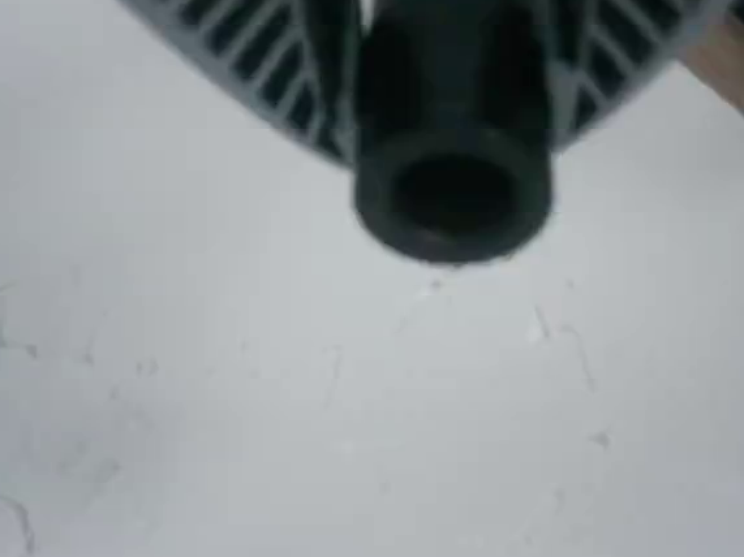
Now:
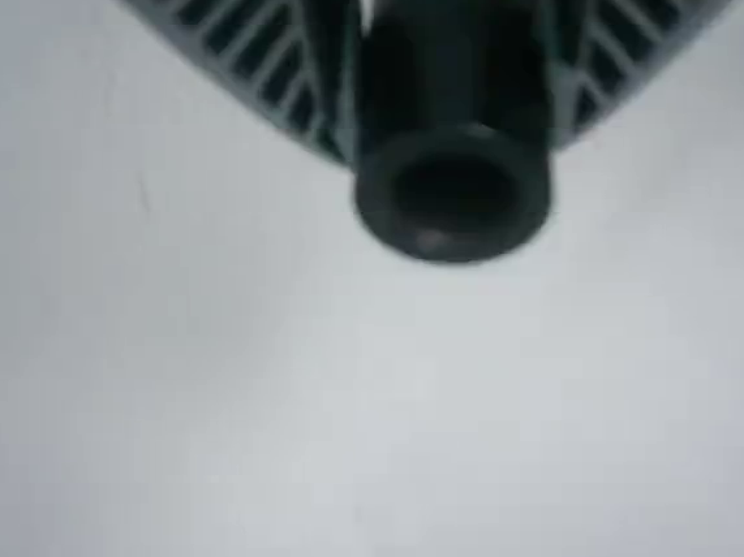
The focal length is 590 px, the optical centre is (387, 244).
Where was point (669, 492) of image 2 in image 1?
[700, 289]
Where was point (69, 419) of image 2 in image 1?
[25, 245]
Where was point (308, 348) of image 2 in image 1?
[250, 154]
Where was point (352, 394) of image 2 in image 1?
[310, 203]
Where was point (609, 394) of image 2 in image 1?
[623, 182]
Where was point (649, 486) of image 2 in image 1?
[675, 282]
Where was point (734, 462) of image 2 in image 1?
out of view
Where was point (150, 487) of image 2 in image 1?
[124, 305]
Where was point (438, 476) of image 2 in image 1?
[420, 283]
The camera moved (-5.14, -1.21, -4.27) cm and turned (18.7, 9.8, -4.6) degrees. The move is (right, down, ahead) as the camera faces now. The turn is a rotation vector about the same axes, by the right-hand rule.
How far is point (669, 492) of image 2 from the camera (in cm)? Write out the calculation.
Match in image 1: (700, 289)
Lens distortion: small
Without the rotation = (700, 289) rotated by (-18.7, -9.8, 4.6) degrees = (588, 506)
Disparity in x = 588 - 669 = -81 px
Pixels from centre = 588 - 387 = 201 px
Depth = (focal length × move right - pixels from centre × move ahead) / disparity = (590 × (-5.14) - 201 × (-4.27)) / (-81) = (-3032.6 - (-858.27)) / (-81) = -2174.33 / (-81) = 26.8 cm
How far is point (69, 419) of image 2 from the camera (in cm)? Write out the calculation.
Match in image 1: (25, 245)
Lens distortion: small
Without the rotation = (25, 245) rotated by (-18.7, -9.8, 4.6) degrees = (-164, 419)
Disparity in x = -164 - 69 = -233 px
Pixels from centre = -164 - 387 = -551 px
Depth = (focal length × move right - pixels from centre × move ahead) / disparity = (590 × (-5.14) - (-551) × (-4.27)) / (-233) = (-3032.6 - 2352.77) / (-233) = -5385.37 / (-233) = 23.1 cm
